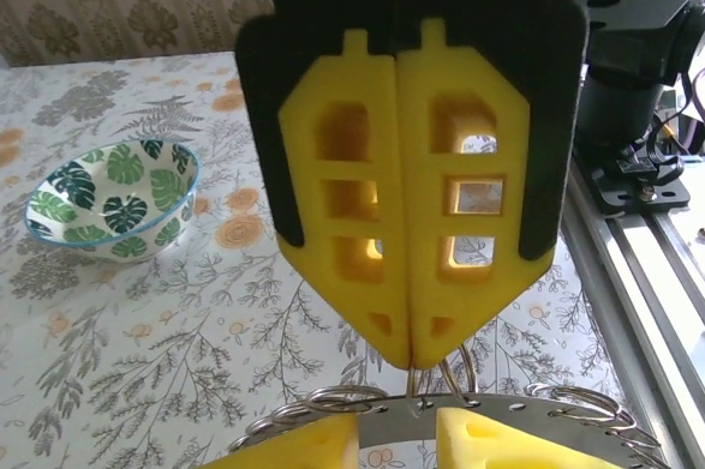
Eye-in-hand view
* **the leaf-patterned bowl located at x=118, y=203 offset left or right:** left 22.9 cm
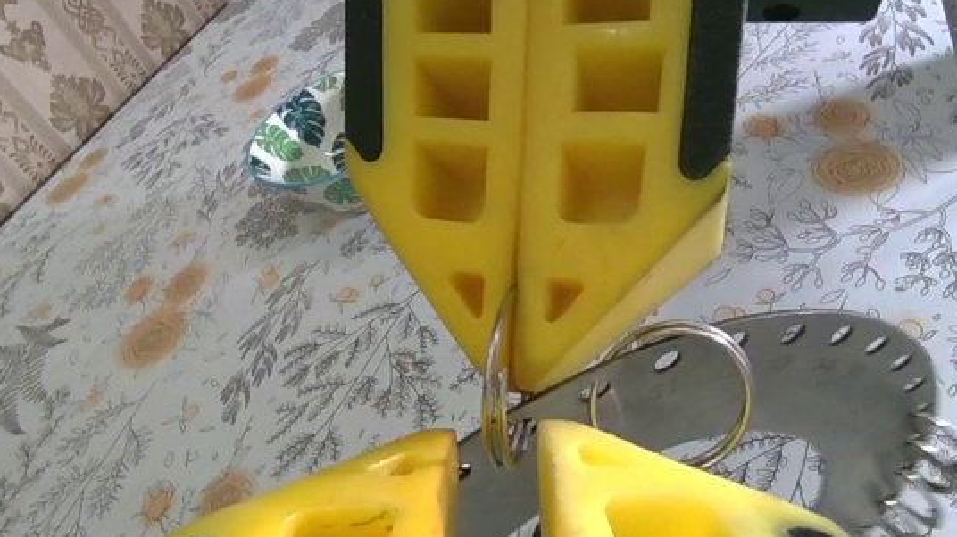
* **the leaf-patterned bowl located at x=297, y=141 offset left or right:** left 12.7 cm
